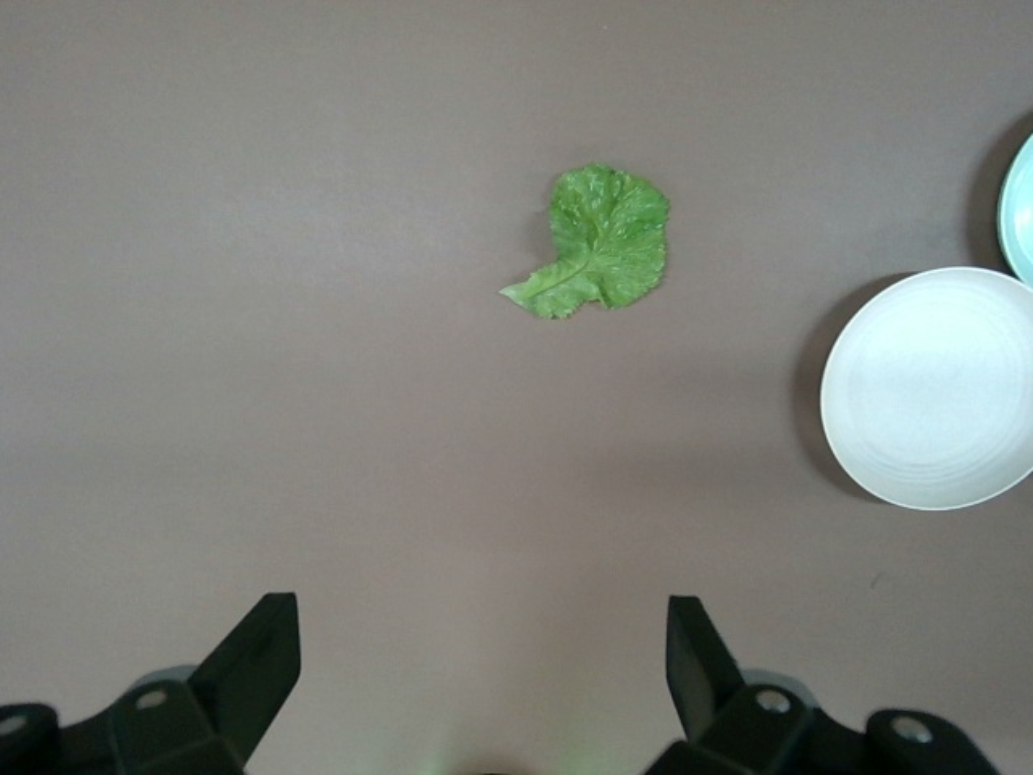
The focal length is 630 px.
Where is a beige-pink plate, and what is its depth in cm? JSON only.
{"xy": [935, 388], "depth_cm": 58.5}
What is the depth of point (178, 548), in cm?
65.7
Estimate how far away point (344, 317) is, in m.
0.608
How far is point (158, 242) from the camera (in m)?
0.603
